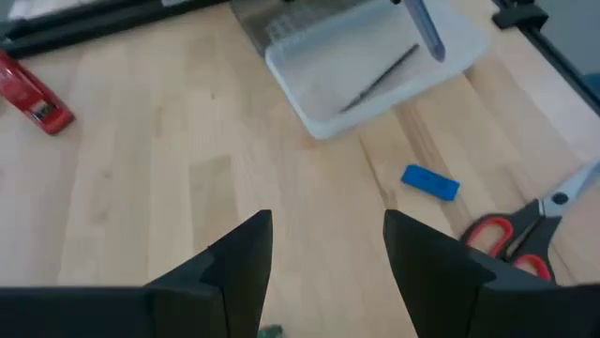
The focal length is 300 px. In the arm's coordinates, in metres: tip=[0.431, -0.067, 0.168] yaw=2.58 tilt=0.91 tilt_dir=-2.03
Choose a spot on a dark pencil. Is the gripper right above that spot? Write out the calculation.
Dark pencil: at (380, 79)
Going straight down, the gripper lands at: (341, 300)
Error right in the picture ≈ 0.059 m
Error up in the picture ≈ 0.232 m
Picture right, in the arm's axes = (cos(yaw), sin(yaw)) = (cos(2.58), sin(2.58)) = (-0.846, 0.533)
Picture up, in the arm's axes = (-sin(yaw), cos(yaw)) = (-0.533, -0.846)
Move = error right × picture right + error up × picture up = 0.059 × (-0.846, 0.533) + 0.232 × (-0.533, -0.846) = (-0.174, -0.165) m
Target = tip + move = (0.431, -0.067) + (-0.174, -0.165) = (0.257, -0.232) m
Length of the move = √((-0.174)² + (-0.165)²) = 0.240 m
Lined up (within 0.02 m)? 0.240 ≥ 0.02, so no
